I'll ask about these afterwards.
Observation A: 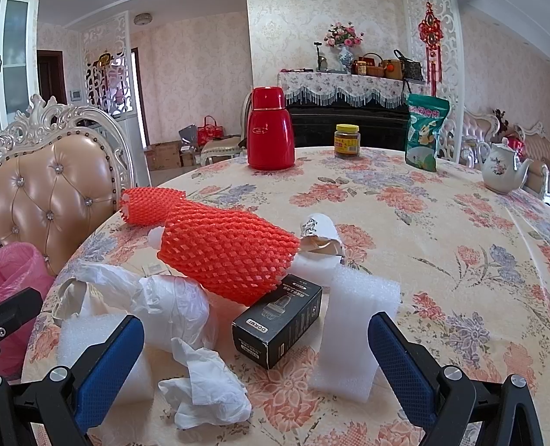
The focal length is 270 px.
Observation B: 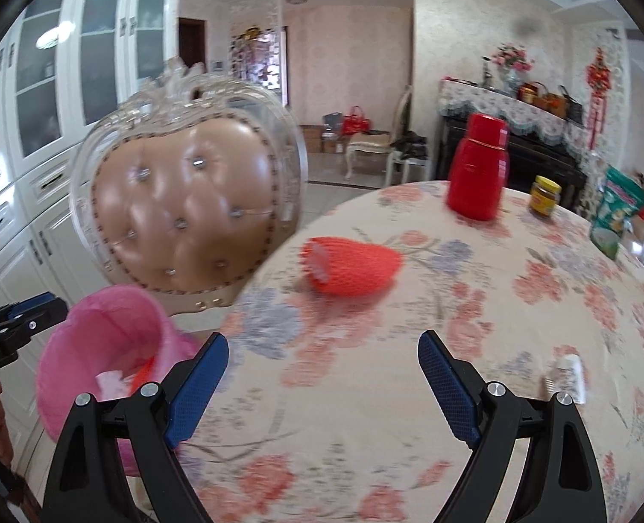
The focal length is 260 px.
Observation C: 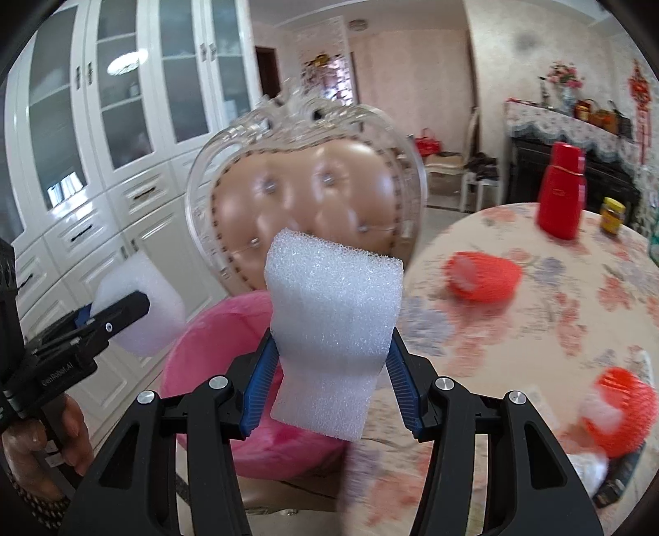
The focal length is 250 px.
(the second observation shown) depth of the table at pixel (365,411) 21.6 centimeters or so.
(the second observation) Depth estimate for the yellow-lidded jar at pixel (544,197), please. That's 51.4 centimeters.
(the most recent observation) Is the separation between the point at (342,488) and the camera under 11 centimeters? no
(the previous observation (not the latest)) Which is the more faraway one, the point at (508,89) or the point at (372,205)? The point at (508,89) is further.
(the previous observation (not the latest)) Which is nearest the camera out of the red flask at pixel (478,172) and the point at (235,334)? It's the point at (235,334).
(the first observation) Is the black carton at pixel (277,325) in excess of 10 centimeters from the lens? yes
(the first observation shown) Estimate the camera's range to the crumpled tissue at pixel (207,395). The depth is 14.7 centimeters.
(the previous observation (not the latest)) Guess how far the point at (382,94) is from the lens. Close to 314.6 centimeters.
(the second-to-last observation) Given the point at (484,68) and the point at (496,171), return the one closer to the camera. The point at (496,171).
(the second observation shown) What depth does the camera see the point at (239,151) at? Its depth is about 46.4 centimeters.
